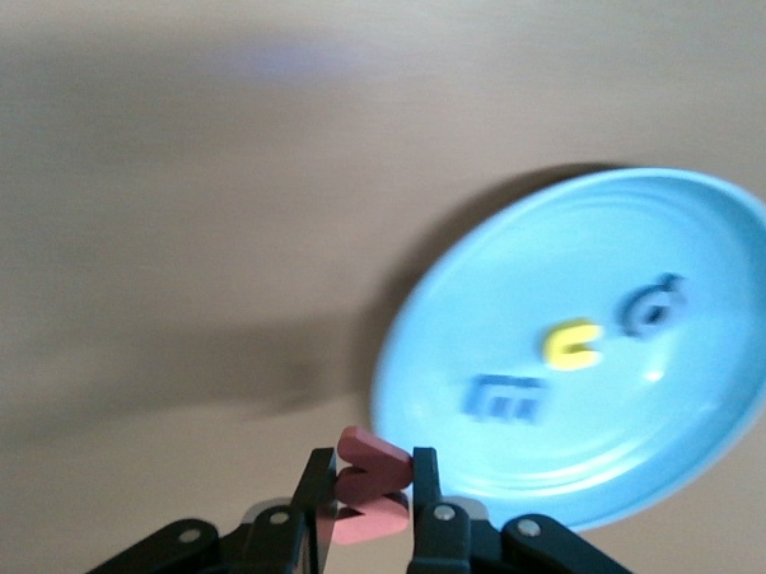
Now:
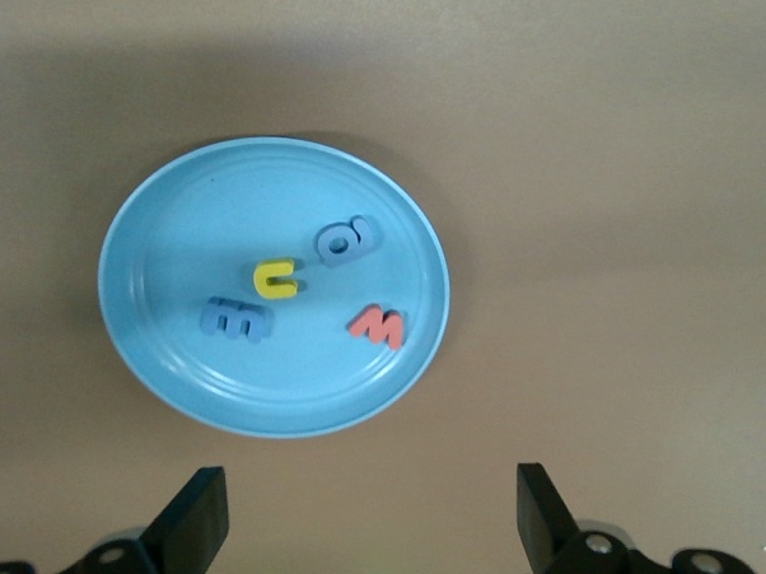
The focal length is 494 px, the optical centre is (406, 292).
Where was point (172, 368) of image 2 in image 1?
hidden
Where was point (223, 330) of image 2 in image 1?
[499, 415]
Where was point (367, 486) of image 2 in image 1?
hidden
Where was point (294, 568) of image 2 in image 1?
out of view
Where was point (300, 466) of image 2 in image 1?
hidden
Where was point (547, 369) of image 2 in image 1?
out of view
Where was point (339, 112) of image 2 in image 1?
[680, 128]
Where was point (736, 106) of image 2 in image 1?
out of view
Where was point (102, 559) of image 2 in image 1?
on the gripper
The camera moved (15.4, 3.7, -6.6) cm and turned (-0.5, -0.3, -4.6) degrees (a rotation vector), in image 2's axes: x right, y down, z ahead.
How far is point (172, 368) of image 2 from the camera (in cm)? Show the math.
Match in image 1: hidden, so can't triangulate
Depth by eye ≈ 30.8 cm
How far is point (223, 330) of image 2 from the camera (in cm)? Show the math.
Match in image 1: (499, 415)
Lens distortion: small
With the camera's turn undone = (499, 415) rotated by (0.5, 0.3, 4.6) degrees = (491, 418)
Disparity in x = 491 - 223 = 268 px
Pixels from centre = 491 - 406 = 85 px
Depth = (focal length × move right - pixels from centre × move ahead) / disparity = (494 × 15.4 - 85 × (-6.6)) / 268 = (7607.6 - (-561)) / 268 = 8168.6 / 268 = 30.5 cm
